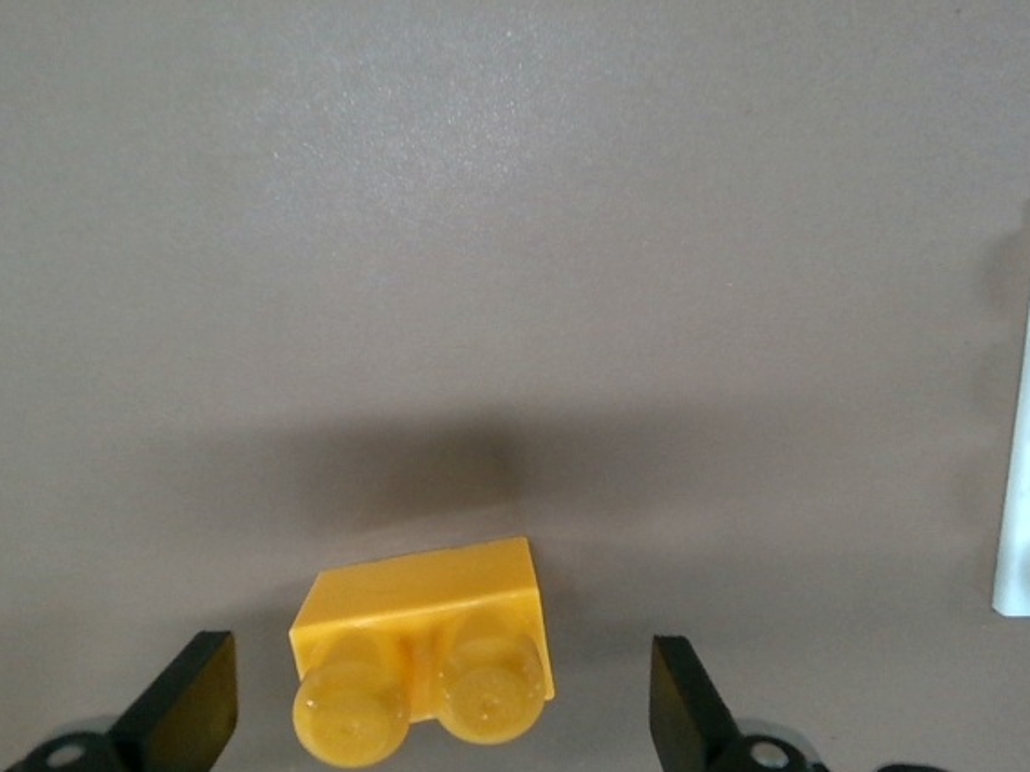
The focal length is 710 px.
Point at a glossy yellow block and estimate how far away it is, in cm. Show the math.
Pixel: (431, 634)
Endpoints: (300, 674), (544, 633)
Span in pixels = √((544 - 300)² + (674 - 633)²) = 247 px
Physical span ≈ 5.9 cm
Distance from the camera = focal length · physical span / span in pixels = 710 · 5.9 / 247 = 17.0 cm
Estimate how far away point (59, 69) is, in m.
0.185
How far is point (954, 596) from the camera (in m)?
0.217
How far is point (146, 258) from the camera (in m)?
0.192
